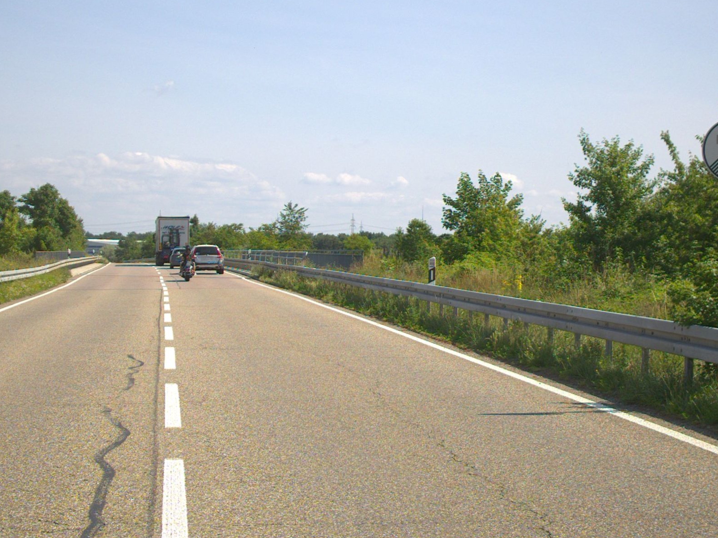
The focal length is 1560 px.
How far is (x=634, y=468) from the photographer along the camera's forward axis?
10591 mm

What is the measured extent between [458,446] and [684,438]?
72.4 inches

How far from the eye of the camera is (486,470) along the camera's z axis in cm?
1049

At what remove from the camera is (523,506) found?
9097mm

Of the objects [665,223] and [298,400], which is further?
[665,223]

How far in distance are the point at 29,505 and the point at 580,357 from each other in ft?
32.5

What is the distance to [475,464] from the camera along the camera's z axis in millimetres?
10740

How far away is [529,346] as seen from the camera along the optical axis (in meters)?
20.0

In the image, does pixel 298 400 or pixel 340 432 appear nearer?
pixel 340 432

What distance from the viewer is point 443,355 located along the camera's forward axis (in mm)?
20809

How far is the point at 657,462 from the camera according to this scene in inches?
430

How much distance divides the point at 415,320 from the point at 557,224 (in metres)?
26.7

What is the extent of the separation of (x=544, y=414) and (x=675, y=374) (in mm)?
1989

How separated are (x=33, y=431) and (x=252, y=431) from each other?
69.3 inches

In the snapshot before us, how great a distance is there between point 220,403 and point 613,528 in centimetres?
684

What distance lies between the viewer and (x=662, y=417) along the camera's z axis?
44.7ft

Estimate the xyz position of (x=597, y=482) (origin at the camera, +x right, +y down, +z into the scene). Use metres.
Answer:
(1.51, 1.35, 9.90)

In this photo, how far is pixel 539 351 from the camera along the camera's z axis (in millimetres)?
19118

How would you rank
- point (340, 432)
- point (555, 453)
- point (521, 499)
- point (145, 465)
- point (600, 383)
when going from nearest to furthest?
point (521, 499)
point (145, 465)
point (555, 453)
point (340, 432)
point (600, 383)

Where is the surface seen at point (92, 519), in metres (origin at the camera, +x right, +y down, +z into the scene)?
(-1.46, 1.37, 8.51)

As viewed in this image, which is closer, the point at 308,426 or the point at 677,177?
the point at 308,426

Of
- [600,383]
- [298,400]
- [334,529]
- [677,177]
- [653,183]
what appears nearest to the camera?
[334,529]

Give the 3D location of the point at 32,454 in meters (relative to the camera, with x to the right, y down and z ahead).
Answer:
(-2.33, 1.32, 11.09)
